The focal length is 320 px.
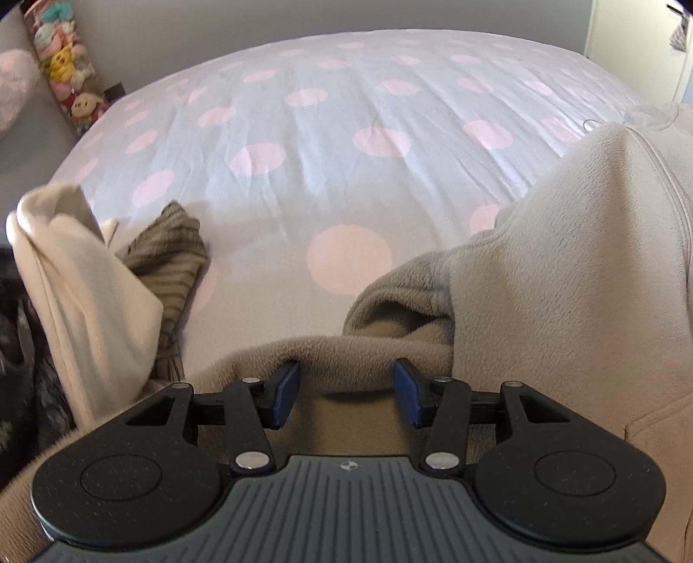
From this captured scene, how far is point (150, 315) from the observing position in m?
0.21

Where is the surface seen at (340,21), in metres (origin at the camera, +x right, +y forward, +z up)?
(-0.031, 1.233, 1.379)

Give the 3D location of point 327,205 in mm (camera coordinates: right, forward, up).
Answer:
(-18, 312, 85)

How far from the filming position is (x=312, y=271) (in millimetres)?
271

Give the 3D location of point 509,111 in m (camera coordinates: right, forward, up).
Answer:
(0.257, 0.410, 0.285)

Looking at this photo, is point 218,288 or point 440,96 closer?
point 218,288

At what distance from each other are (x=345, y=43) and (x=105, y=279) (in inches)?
31.52

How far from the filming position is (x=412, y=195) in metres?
0.31

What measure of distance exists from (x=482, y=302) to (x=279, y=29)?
175.2 cm

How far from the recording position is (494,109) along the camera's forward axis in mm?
413

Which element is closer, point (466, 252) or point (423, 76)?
point (466, 252)

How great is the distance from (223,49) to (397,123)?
59.53 inches

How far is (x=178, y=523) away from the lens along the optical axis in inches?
1.64

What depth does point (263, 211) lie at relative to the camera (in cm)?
31.6

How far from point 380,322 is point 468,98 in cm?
44.6

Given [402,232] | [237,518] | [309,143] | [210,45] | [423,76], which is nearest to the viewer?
[237,518]

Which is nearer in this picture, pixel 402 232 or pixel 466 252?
pixel 466 252

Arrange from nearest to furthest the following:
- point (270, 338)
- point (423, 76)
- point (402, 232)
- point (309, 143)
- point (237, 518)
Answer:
point (237, 518)
point (270, 338)
point (402, 232)
point (309, 143)
point (423, 76)

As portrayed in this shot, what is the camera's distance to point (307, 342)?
0.15 meters

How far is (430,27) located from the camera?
1.28 m

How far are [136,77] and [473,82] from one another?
69.88 inches

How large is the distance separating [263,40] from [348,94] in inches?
52.55

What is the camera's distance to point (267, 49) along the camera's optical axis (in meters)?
0.70
